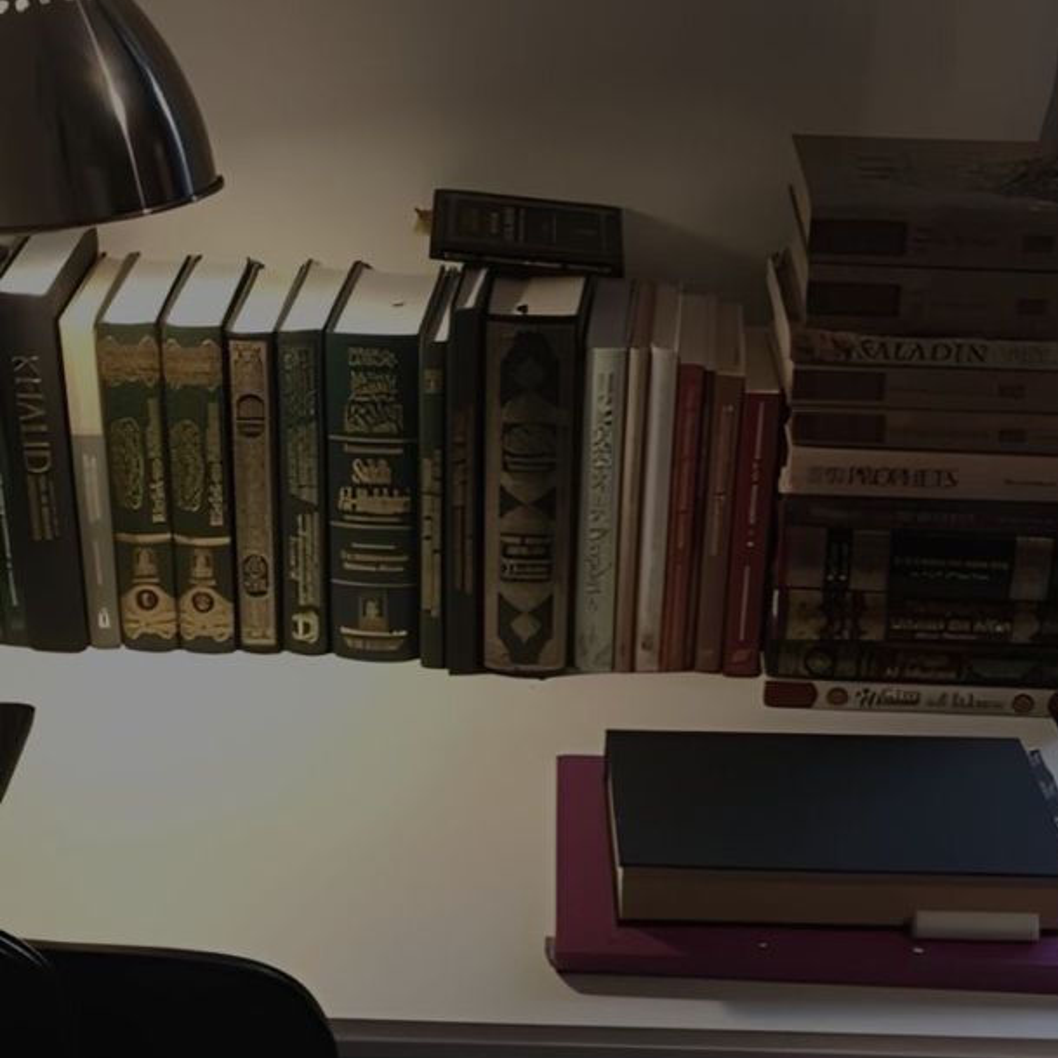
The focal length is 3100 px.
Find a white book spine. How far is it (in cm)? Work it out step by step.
Location: (92, 454)
Endpoints: (101, 263), (101, 647)
Span in pixels = 647 - 263 = 384 px
Physical span ~ 23.6 cm
Depth = focal length * physical span / span in pixels = 3100 * 23.6 / 384 = 190.5 cm
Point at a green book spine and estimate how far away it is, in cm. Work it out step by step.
Location: (461, 490)
Endpoints: (461, 673), (466, 306)
Span in pixels = sqrt((466 - 461)**2 + (673 - 306)**2) = 367 px
Physical span ~ 22.4 cm
Depth = focal length * physical span / span in pixels = 3100 * 22.4 / 367 = 189.2 cm
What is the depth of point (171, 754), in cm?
183.3
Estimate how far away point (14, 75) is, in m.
1.61
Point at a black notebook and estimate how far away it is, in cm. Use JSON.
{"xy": [831, 827], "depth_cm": 169.9}
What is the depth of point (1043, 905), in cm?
167.0
